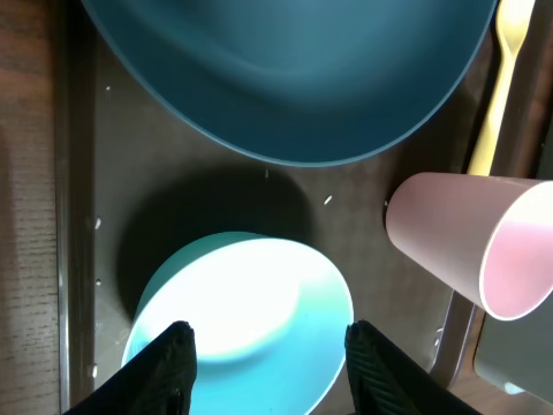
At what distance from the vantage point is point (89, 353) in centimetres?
19.3

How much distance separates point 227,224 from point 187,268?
5.3 centimetres

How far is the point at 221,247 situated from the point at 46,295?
3.62 inches

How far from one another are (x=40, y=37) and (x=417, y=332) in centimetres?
31.4

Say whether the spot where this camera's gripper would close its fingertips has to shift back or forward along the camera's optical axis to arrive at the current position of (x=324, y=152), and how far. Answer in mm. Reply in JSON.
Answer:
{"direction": "forward", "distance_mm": 77}

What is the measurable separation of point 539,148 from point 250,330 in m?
0.277

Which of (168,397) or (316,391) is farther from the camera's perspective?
(316,391)

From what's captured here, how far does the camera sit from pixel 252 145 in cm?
15.6

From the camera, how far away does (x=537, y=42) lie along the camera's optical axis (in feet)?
0.908

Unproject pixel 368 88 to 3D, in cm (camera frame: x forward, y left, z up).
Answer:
(20.5, -5.0, 6.5)

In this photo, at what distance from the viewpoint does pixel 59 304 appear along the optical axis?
181mm

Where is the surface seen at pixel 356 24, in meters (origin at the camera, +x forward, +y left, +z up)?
(0.207, -0.044, 0.101)

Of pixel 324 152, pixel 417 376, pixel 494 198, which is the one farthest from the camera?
pixel 494 198

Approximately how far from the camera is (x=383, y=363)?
7.0 centimetres

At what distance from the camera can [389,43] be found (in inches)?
8.25

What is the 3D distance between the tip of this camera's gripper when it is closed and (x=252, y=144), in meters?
0.086

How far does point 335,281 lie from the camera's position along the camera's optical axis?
0.646 feet

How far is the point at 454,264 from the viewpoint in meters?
0.200

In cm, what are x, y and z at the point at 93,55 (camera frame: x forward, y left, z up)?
(16.2, 8.0, 6.7)

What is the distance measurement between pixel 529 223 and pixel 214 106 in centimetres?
19.2

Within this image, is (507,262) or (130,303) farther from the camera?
(507,262)

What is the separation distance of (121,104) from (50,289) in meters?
0.096

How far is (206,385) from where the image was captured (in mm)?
215

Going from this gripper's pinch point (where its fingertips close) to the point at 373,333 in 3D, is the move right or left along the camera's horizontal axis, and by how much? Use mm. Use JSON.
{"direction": "right", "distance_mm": 24}

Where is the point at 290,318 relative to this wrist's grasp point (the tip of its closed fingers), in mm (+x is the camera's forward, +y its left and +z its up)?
(142, -12, -37)

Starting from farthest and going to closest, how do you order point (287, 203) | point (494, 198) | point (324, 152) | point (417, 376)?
point (287, 203) > point (494, 198) > point (324, 152) > point (417, 376)
